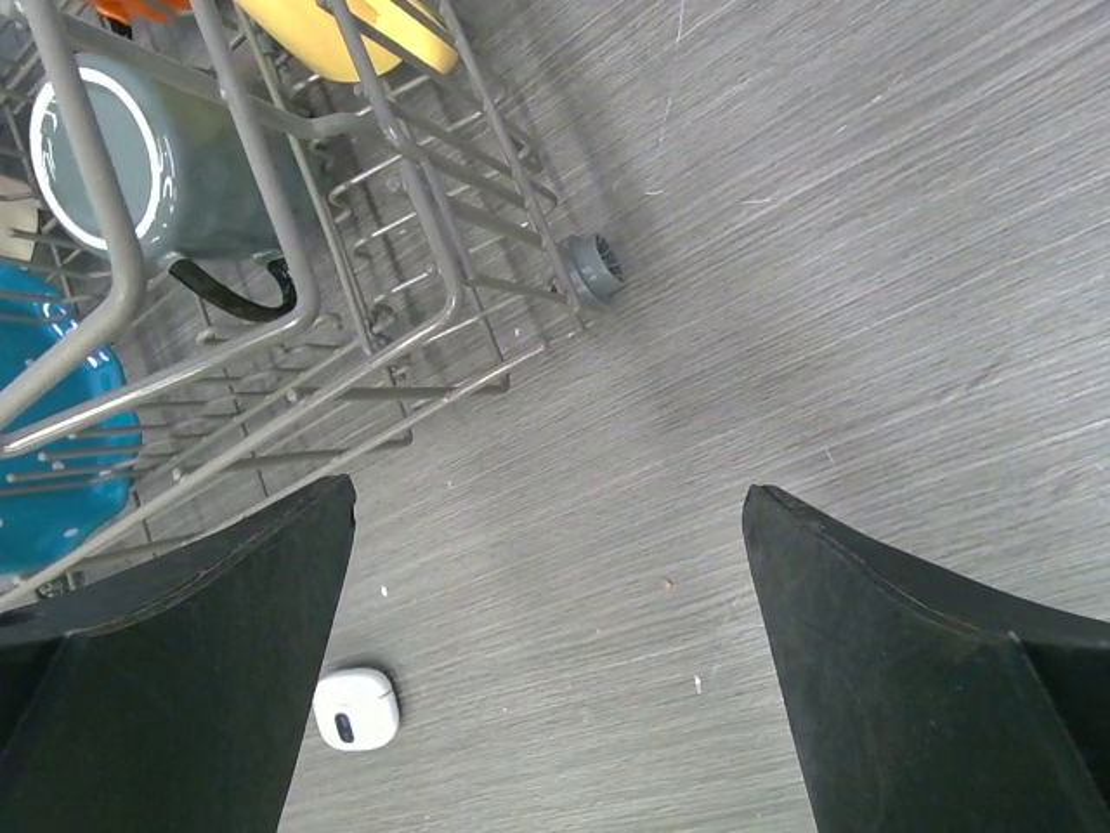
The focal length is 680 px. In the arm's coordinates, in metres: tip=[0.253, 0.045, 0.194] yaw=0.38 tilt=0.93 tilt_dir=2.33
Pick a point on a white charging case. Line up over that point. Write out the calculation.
White charging case: at (356, 710)
Going straight down, the gripper lands at: (723, 444)
Gap right in the image: about -0.198 m
Gap up in the image: about -0.158 m
Image right, in the arm's axes = (cos(yaw), sin(yaw)) = (cos(0.38), sin(0.38)) = (0.929, 0.371)
Image up, in the arm's axes = (-sin(yaw), cos(yaw)) = (-0.371, 0.929)
Move = gap right * image right + gap up * image up = -0.198 * (0.929, 0.371) + (-0.158) * (-0.371, 0.929) = (-0.125, -0.220) m
Target = tip + move = (0.253, 0.045) + (-0.125, -0.220) = (0.128, -0.175) m
Length of the move = sqrt((-0.125)^2 + (-0.220)^2) = 0.253 m
Already lined up (within 0.02 m)? 0.253 >= 0.02, so no
